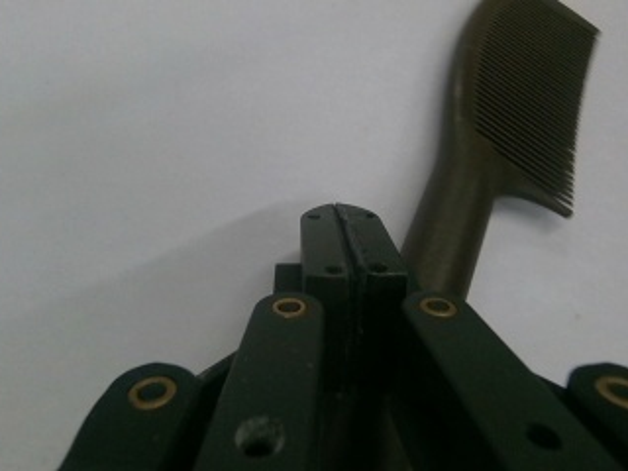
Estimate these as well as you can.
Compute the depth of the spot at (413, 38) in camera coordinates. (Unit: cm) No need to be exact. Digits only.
16

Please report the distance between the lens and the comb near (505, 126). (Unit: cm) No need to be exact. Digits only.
14

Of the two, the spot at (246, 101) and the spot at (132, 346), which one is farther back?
spot at (246, 101)

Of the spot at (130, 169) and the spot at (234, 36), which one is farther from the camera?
spot at (234, 36)

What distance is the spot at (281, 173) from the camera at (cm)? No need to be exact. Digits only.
12

